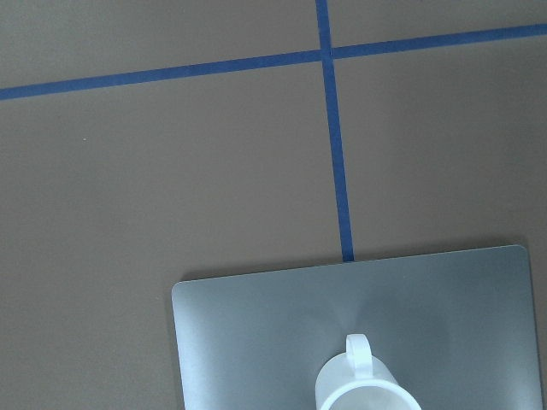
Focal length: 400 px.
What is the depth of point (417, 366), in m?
0.333
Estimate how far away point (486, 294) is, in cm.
33.1
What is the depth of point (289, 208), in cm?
34.3
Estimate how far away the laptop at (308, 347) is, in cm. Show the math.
True span ≈ 30.1 cm
Opposite edges: (178, 360), (534, 326)
Apparent span = √((534 - 178)² + (360 - 326)²) = 358 px
Distance = focal length · true span / apparent span = 400 · 30.1 / 358 = 33.6 cm
